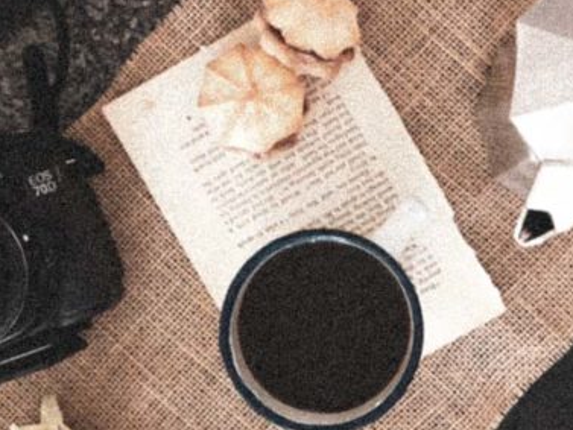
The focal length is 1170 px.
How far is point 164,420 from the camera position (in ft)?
1.91

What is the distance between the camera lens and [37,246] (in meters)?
0.53

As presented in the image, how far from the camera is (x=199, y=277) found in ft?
1.90

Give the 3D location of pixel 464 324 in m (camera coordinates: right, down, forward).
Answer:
(0.09, 0.05, 0.57)

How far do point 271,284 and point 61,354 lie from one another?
0.11 meters

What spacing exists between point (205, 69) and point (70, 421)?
0.19 metres

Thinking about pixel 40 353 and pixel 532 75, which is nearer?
pixel 532 75

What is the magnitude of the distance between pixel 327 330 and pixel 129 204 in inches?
4.9

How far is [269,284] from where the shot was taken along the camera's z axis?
0.53m

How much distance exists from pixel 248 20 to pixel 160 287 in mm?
138

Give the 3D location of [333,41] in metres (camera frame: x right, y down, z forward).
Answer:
(0.02, -0.08, 0.55)

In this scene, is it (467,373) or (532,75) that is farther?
(467,373)

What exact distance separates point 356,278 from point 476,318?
8 cm

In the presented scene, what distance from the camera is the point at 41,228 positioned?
1.76 ft

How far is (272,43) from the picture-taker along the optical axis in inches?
21.7

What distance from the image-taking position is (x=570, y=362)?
59 centimetres

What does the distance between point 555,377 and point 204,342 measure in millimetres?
178

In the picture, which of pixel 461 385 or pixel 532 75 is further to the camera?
pixel 461 385

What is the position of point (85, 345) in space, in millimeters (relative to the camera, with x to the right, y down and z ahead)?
(-98, 64, 578)

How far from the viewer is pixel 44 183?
0.54m

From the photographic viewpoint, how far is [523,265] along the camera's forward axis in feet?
1.87
